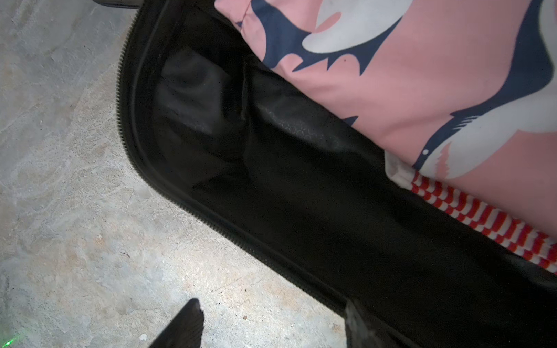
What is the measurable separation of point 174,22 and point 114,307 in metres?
0.283

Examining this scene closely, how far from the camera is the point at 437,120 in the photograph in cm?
14.2

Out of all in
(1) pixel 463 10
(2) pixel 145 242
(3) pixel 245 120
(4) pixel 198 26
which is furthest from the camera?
(2) pixel 145 242

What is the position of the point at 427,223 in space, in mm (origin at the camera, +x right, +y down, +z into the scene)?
(120, 37, 192)

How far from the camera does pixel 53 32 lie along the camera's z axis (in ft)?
0.960

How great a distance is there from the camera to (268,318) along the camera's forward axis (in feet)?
0.747

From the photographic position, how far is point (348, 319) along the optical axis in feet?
0.284

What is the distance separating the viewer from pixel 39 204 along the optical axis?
0.910 feet

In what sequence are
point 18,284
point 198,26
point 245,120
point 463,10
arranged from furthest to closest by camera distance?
point 18,284
point 245,120
point 198,26
point 463,10

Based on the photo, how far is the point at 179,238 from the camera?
0.811 feet

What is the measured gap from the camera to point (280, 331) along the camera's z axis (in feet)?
0.739

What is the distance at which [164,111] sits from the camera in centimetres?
14.7

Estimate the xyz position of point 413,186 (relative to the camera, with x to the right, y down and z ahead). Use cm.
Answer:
(9.6, 0.9, 17.0)

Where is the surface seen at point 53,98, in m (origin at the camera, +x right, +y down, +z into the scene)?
(-0.289, -0.092, 0.286)

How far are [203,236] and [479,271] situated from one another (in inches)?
9.60

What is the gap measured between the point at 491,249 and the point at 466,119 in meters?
0.109

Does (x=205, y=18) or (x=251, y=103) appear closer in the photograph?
(x=205, y=18)

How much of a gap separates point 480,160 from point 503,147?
0.45 inches

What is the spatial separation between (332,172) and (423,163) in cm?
6.7

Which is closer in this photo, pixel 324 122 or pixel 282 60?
pixel 282 60

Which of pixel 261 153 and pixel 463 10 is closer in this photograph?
pixel 463 10

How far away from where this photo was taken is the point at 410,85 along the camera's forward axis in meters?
0.140

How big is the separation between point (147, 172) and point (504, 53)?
0.191 m
